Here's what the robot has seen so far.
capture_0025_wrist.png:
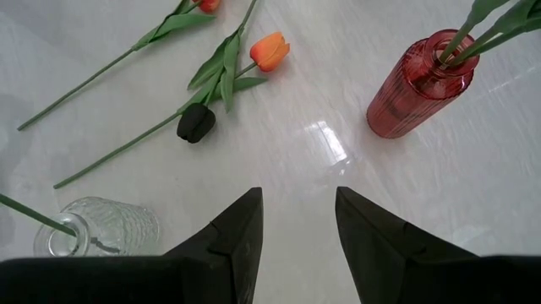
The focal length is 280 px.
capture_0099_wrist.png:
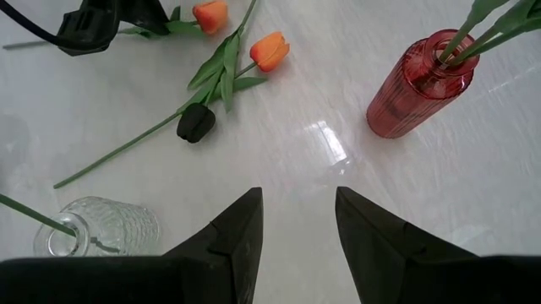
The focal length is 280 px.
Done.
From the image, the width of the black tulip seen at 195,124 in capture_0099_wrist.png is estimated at 32 mm.
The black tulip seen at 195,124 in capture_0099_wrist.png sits 292 mm from the camera.
